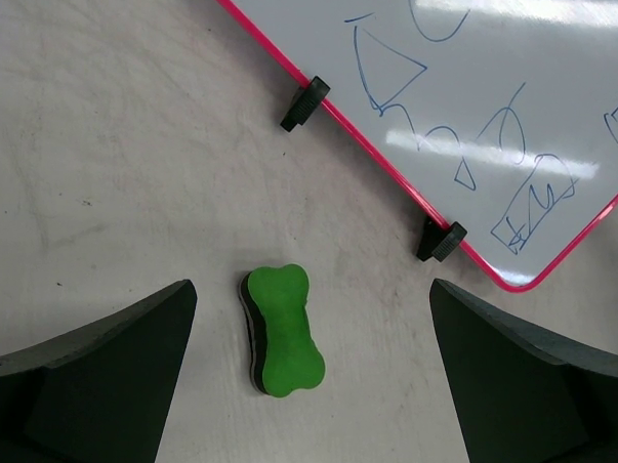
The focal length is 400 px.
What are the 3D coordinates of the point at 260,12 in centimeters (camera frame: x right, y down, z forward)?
(-3.0, -13.8, 25.7)

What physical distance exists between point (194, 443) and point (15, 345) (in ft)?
0.31

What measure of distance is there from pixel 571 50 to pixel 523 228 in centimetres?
13.4

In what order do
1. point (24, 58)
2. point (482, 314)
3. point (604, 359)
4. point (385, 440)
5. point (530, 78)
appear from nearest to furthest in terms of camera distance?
point (604, 359) → point (482, 314) → point (24, 58) → point (385, 440) → point (530, 78)

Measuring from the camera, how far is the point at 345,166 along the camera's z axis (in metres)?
0.30

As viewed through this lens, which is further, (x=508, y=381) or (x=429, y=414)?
(x=429, y=414)

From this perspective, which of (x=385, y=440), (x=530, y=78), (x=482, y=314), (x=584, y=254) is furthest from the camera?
(x=584, y=254)

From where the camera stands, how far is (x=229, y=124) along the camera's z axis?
262 mm

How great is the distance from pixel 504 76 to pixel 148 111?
242mm

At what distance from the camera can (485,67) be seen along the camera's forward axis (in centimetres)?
28.3

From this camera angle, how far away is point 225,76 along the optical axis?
27.1 centimetres

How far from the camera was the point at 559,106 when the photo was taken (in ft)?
0.97

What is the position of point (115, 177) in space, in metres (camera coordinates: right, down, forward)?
(-0.104, -0.029, 0.218)

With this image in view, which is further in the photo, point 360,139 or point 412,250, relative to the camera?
point 412,250

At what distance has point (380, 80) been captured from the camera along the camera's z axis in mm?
275

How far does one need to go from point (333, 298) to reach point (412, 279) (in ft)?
0.25

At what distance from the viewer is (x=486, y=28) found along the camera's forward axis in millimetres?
278

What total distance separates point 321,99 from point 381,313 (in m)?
0.15

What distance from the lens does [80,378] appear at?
0.260ft

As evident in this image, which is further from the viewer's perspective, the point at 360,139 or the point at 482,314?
the point at 360,139

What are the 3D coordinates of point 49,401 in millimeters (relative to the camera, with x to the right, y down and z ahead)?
(-46, 30, 70)

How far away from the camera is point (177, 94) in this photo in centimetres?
25.0

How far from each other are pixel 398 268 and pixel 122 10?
24.9cm
